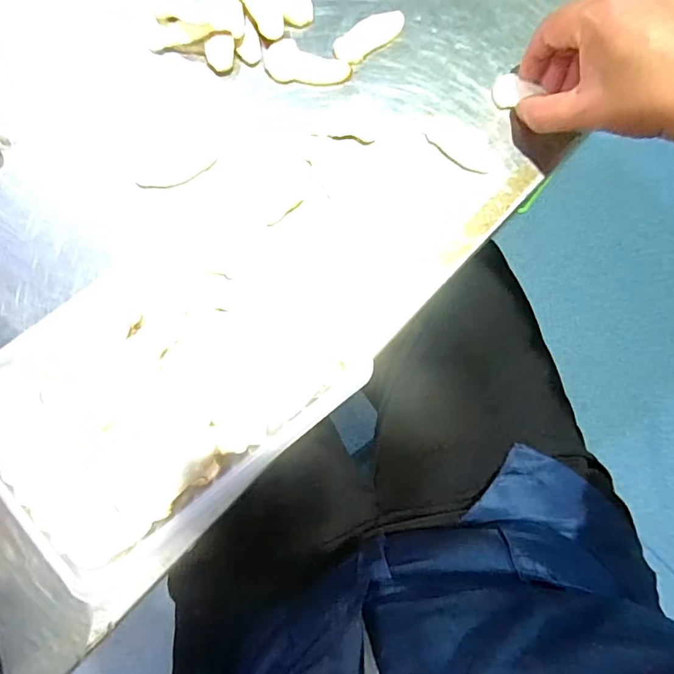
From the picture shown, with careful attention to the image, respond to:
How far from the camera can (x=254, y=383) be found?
297 mm

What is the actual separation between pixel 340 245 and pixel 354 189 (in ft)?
0.138

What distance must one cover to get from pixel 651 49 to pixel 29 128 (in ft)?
1.254

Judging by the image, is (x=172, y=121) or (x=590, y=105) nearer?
(x=590, y=105)

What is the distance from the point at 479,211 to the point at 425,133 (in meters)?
0.068

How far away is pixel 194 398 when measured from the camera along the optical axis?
0.936ft

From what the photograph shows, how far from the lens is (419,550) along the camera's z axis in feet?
1.089

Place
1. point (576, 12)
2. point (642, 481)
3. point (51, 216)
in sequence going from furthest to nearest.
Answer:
point (642, 481) > point (51, 216) > point (576, 12)

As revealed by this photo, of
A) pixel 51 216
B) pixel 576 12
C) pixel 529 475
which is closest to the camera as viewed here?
pixel 576 12

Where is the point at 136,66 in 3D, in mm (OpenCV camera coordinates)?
(-141, -190, 334)

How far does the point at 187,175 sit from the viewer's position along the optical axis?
322 mm

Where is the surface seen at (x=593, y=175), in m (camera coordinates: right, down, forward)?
(0.571, -0.359, 1.061)

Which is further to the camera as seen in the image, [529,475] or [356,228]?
[529,475]

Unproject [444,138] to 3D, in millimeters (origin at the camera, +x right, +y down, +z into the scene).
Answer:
(77, -141, 338)

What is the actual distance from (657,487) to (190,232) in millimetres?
1213

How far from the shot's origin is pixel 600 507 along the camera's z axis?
1.393 ft

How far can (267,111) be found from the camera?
0.330 metres

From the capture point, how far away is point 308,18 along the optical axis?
343 millimetres

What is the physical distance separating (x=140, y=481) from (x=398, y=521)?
24.3cm

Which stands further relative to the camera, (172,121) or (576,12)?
(172,121)

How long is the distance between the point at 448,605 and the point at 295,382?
147mm

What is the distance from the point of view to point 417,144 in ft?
1.108

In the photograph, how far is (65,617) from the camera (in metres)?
0.280
